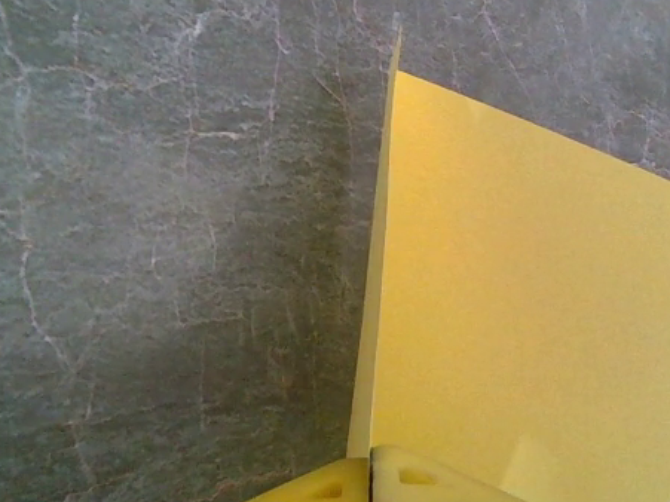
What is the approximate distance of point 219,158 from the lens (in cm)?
11.0

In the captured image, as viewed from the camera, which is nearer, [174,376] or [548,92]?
[174,376]

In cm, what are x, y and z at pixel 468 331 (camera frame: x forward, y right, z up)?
(14.6, 3.4, -2.1)

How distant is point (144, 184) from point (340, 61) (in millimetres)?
51

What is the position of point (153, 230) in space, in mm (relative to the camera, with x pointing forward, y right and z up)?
(103, -31, 3)

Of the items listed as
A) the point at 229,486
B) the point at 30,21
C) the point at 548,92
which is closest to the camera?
the point at 30,21

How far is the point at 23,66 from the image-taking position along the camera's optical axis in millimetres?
91

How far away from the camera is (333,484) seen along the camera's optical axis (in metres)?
0.08

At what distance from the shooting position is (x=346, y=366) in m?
0.13

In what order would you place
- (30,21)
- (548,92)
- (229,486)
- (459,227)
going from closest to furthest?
(30,21)
(229,486)
(459,227)
(548,92)

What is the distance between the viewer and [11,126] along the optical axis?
9.0 centimetres

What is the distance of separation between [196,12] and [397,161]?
0.05 m

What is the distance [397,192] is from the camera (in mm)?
137

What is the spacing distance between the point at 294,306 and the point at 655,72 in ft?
0.58

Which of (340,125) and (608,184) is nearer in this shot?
(340,125)

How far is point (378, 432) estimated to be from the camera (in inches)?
5.14

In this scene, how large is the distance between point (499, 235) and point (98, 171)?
10.0 cm

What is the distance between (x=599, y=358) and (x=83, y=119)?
0.15 meters

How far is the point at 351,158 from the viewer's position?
0.420 ft

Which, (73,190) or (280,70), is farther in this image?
(280,70)

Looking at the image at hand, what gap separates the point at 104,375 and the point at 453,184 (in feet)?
0.30

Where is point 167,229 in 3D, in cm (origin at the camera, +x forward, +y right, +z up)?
(10.4, -2.9, 0.4)

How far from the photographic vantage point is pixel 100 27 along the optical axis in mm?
97
